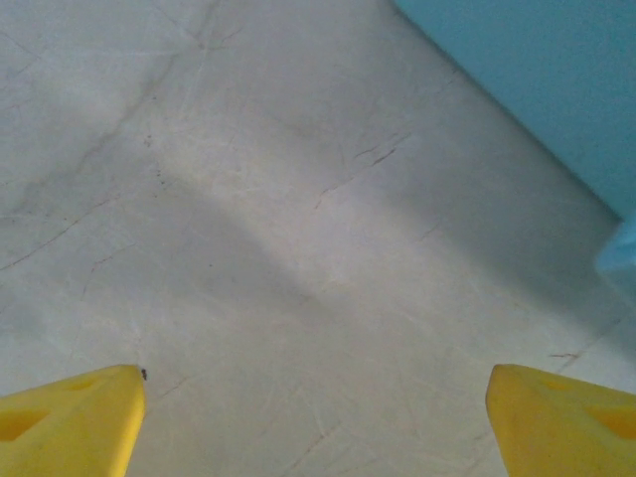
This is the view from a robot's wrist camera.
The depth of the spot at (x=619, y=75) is 8.9 cm.
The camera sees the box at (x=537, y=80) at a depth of 10.7 cm.
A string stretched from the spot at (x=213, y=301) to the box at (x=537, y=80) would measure 10.9 cm.
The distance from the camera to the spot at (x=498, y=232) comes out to 11.8 cm.
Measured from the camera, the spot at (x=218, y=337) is 10.8 cm away.
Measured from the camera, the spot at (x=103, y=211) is 11.5 cm away.
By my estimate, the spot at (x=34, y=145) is 11.9 cm from the camera.
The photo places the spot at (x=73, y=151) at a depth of 11.9 cm.
